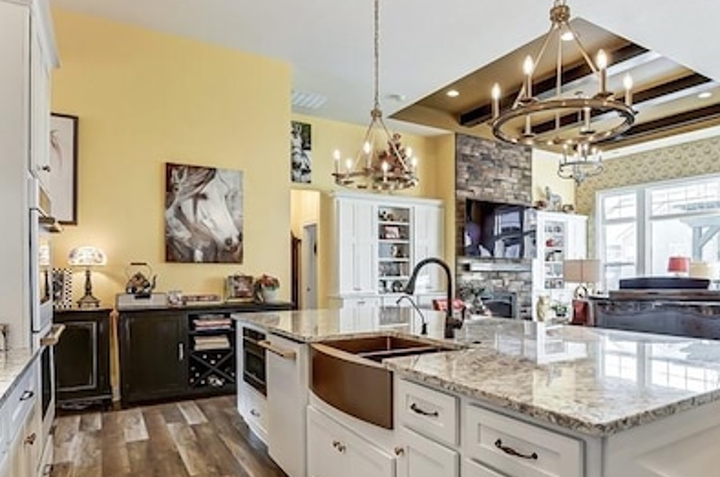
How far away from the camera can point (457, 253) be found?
8040 mm

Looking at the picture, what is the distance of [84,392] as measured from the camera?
4.49m

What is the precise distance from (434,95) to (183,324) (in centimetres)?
447

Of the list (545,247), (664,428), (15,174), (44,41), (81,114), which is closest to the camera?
(664,428)

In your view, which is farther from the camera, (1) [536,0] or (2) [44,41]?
(1) [536,0]

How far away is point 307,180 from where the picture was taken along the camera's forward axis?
7.45 meters

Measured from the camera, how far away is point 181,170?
5.32 metres

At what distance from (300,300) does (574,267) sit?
15.0 ft

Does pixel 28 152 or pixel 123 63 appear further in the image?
pixel 123 63

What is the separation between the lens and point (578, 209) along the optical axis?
1020 cm

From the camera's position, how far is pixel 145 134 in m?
5.23

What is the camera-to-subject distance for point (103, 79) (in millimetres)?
5086

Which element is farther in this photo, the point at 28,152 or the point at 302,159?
the point at 302,159

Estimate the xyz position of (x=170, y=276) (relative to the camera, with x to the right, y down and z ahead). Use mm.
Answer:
(-1787, 387, 5276)

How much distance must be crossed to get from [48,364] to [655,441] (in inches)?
116

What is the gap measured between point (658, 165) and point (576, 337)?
26.3 feet

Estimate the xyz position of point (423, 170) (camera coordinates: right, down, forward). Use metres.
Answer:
(1.10, -1.11, 8.50)

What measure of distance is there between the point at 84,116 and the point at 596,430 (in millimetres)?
5140

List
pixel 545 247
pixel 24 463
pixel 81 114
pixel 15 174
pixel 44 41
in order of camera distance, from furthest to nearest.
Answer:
1. pixel 545 247
2. pixel 81 114
3. pixel 44 41
4. pixel 15 174
5. pixel 24 463

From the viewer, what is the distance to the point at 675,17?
4.30m

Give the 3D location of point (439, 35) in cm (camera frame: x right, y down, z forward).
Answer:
(80, -195, 498)

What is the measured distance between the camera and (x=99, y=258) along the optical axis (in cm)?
468

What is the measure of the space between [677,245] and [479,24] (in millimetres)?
6512
